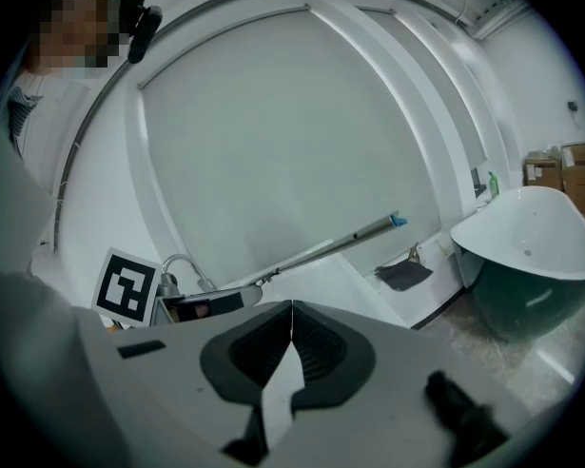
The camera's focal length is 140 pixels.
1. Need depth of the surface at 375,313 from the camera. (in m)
About 0.22 m.
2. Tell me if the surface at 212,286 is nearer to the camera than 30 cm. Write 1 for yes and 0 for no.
0
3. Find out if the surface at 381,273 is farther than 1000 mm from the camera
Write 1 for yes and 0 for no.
0
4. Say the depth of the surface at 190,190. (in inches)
About 27 in.
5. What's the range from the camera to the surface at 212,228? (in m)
About 0.74 m.
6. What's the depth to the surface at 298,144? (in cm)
About 65 cm.
